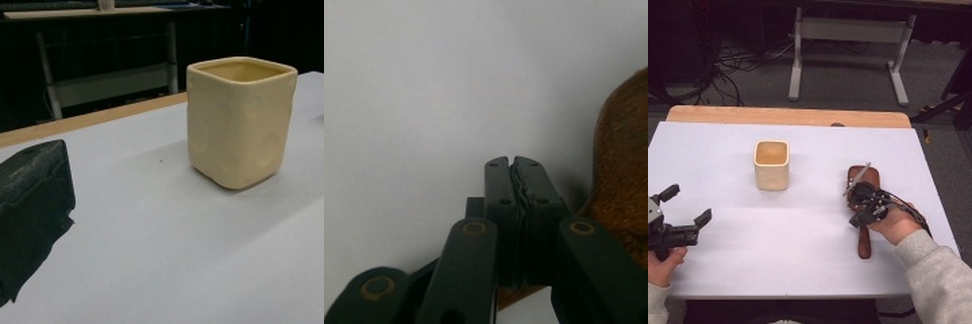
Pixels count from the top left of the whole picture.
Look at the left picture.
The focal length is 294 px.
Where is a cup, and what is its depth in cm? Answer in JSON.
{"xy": [241, 122], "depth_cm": 24.5}
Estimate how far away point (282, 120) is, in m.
0.272
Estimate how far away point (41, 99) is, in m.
1.586
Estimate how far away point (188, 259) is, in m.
0.219
